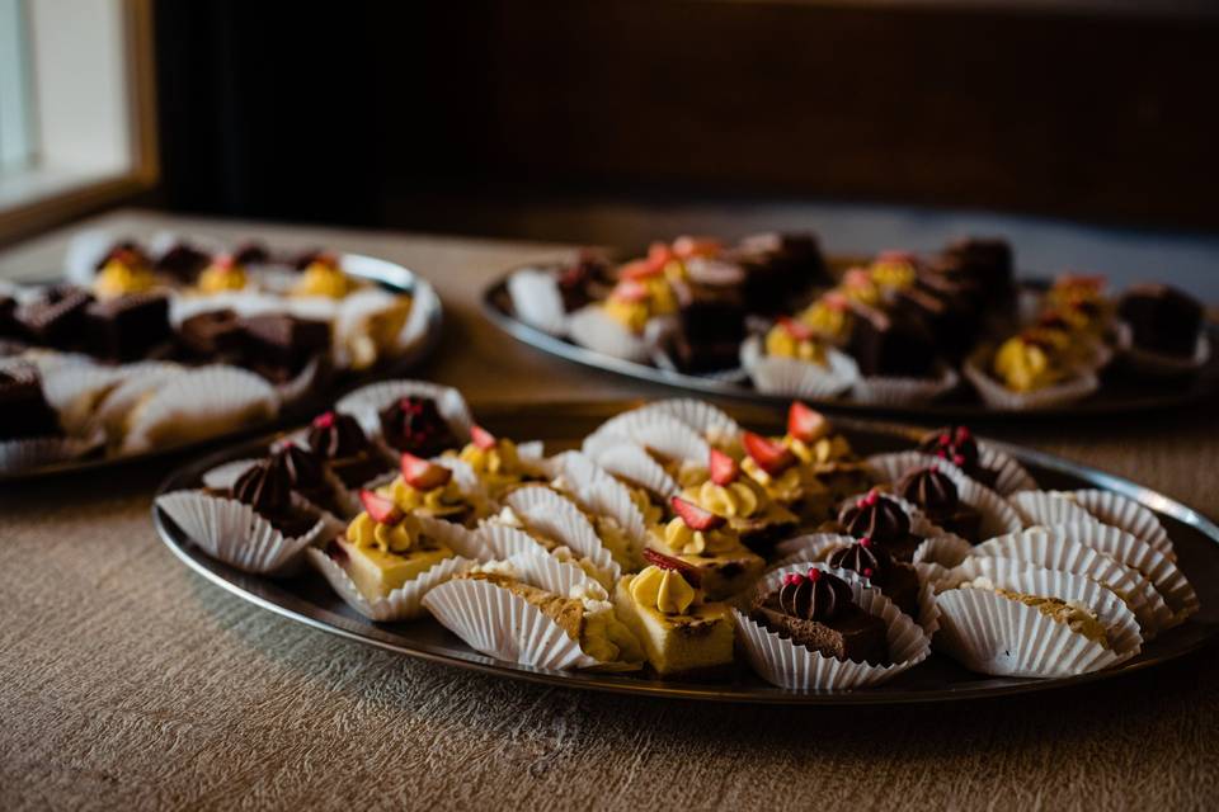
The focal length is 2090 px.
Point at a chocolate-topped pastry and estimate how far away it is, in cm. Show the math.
Position in the image: (823, 618)
Opposite edges: (762, 595), (888, 647)
Span in the image = √((888 - 762)² + (647 - 595)²) = 136 px
Actual span ≈ 4.7 cm
Depth = focal length × actual span / span in the image = 2090 × 4.7 / 136 = 72.2 cm
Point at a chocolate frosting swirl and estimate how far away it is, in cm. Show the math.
Position in the image: (814, 595)
Opposite edges: (779, 595), (850, 595)
Span in the image = 850 - 779 = 71 px
Actual span ≈ 2.5 cm
Depth = focal length × actual span / span in the image = 2090 × 2.5 / 71 = 73.6 cm
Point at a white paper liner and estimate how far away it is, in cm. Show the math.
Position in the image: (1087, 569)
Opposite edges: (1001, 536), (1171, 612)
Span in the image = √((1171 - 1001)² + (612 - 536)²) = 186 px
Actual span ≈ 6.8 cm
Depth = focal length × actual span / span in the image = 2090 × 6.8 / 186 = 76.4 cm
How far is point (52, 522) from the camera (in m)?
0.860
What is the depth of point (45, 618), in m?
0.775
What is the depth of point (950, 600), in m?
0.730
